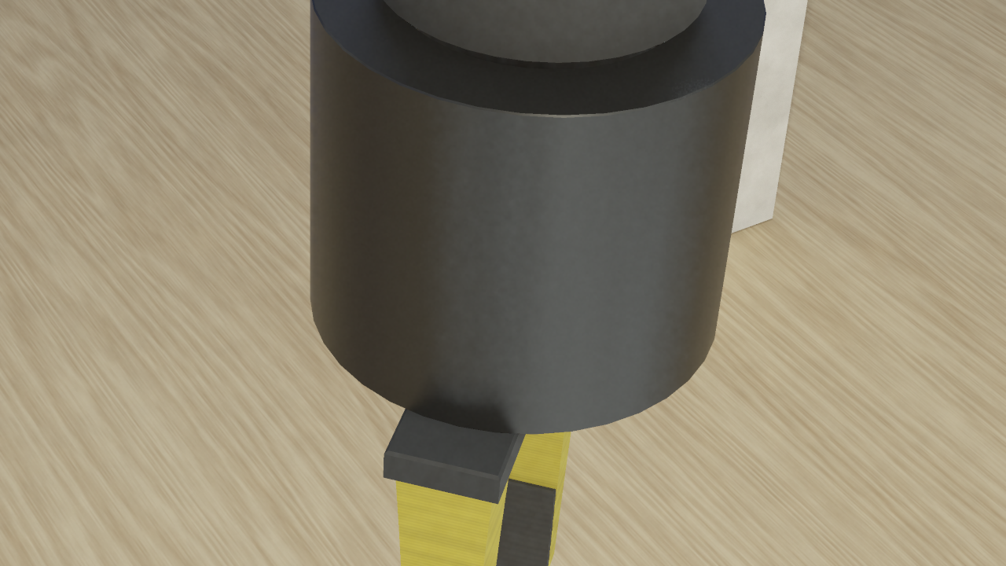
1. Along the viewing direction, how far away is the surface at (174,92)? Reply in plain English.
7.8 feet from the camera.
2. For the surface at (534,540) and the surface at (147,37), whose distance to the camera is larger? Reply in plain English.
My answer is the surface at (147,37).
3. Would the surface at (139,44) be farther from the viewpoint than the surface at (435,9)? (Y/N)
Y.
4. If you measured from the camera, would the surface at (16,491) or the surface at (122,78) be closer? Reply in plain English.
The closer one is the surface at (16,491).
